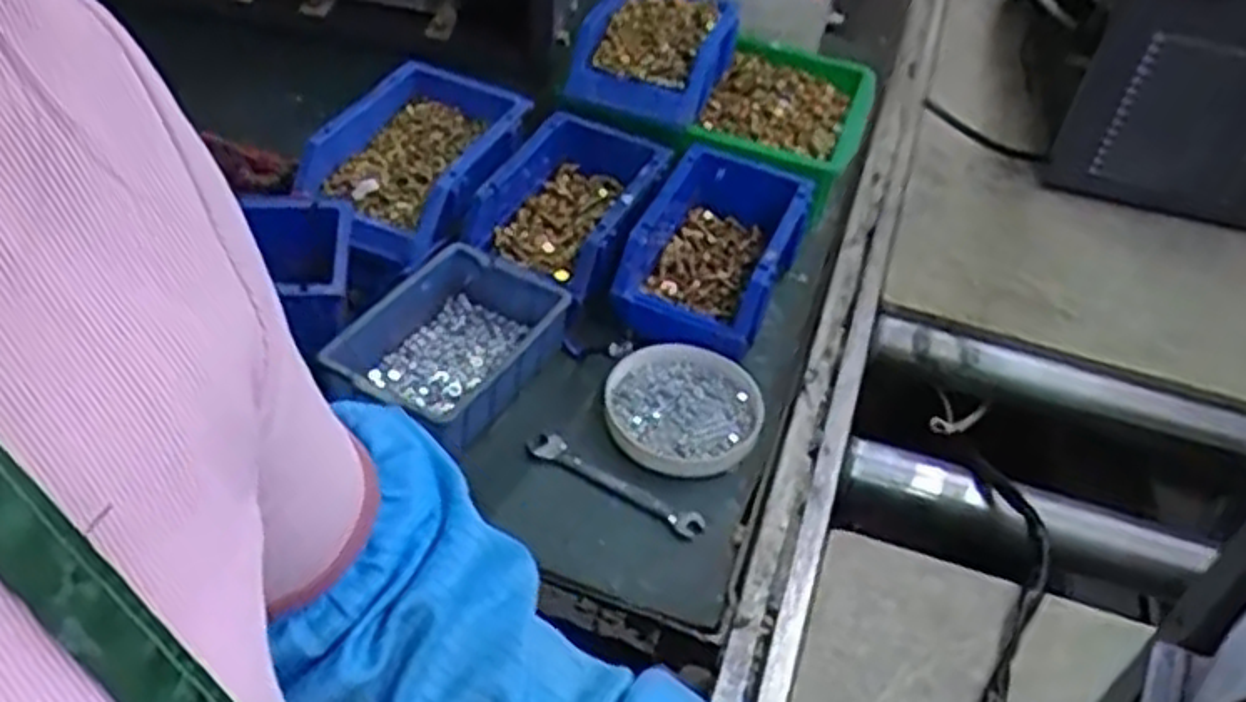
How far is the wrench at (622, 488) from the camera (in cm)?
65.6
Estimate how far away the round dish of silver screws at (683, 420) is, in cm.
70.2
